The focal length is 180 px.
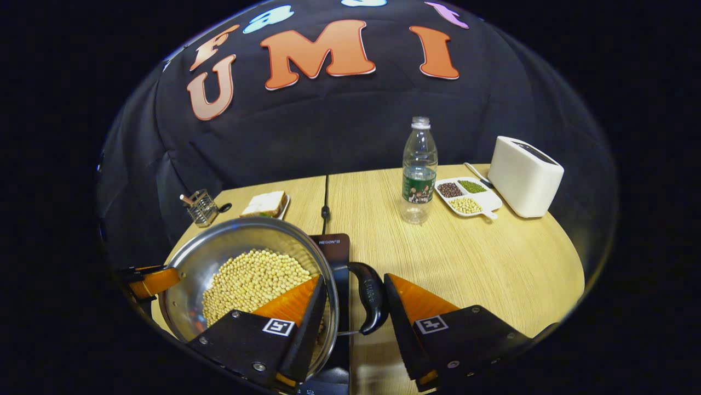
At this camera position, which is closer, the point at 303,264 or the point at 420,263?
the point at 303,264

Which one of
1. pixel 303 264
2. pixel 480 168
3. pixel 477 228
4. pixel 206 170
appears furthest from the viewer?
pixel 206 170

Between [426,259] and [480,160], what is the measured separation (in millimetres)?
647

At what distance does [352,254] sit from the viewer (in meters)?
0.310

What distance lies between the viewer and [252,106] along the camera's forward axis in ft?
1.574

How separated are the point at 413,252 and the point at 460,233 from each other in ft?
0.374

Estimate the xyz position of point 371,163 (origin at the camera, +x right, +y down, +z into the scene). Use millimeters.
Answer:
(75, -164, 642)

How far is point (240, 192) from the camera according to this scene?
611 millimetres

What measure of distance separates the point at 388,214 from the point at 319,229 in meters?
0.158

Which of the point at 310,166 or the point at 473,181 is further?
the point at 310,166

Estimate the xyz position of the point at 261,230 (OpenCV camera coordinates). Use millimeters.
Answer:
(-126, 45, 220)

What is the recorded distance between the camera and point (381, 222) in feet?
1.219

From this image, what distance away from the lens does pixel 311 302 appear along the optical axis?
99 mm

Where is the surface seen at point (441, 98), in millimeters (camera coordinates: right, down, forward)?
(326, -426, 472)

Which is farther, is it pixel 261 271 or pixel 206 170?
pixel 206 170

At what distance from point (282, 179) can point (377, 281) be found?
64.8cm

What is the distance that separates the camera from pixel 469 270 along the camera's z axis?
0.751ft

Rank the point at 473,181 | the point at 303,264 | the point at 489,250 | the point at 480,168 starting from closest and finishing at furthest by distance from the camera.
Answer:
the point at 303,264
the point at 489,250
the point at 473,181
the point at 480,168

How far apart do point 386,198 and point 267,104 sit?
546 millimetres

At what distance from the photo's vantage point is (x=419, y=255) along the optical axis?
0.925 feet

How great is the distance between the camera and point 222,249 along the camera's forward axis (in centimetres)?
21.9

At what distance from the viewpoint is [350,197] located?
0.469 meters

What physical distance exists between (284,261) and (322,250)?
0.215ft
